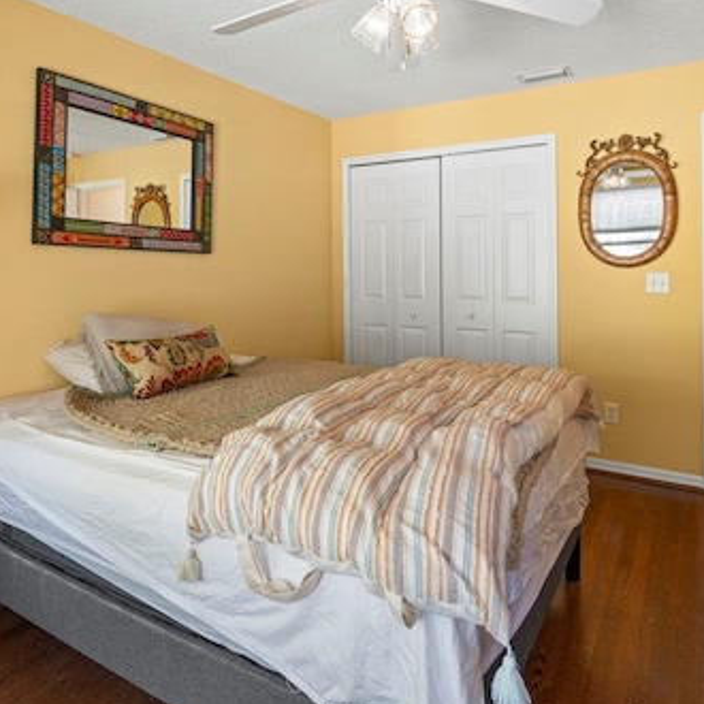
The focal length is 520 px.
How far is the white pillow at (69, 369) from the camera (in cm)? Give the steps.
Endpoints: (71, 338), (97, 393)
True span ~ 26.0 cm
Span in pixels = sqrt((97 - 71)**2 + (393 - 338)**2) = 61 px
Distance = focal length * true span / span in pixels = 520 * 26.0 / 61 = 221.6 cm
